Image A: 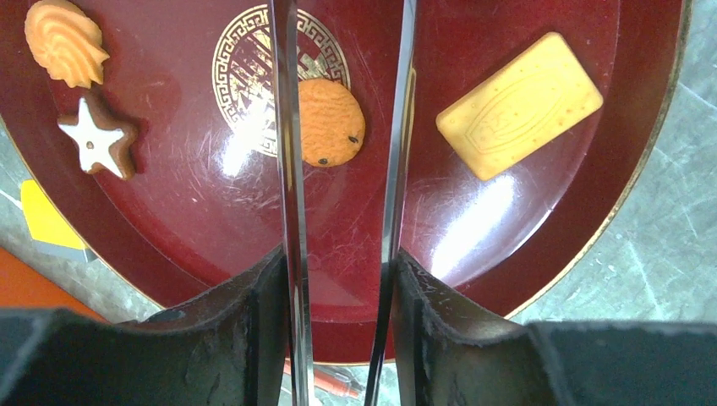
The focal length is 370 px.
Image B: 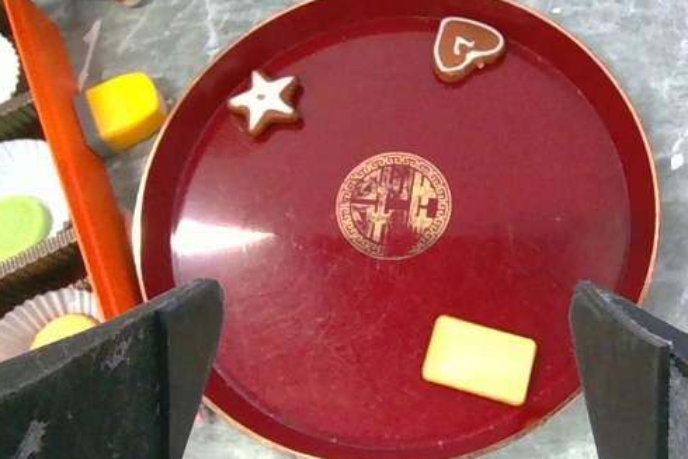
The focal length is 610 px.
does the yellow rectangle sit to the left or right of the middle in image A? right
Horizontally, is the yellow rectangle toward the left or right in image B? right
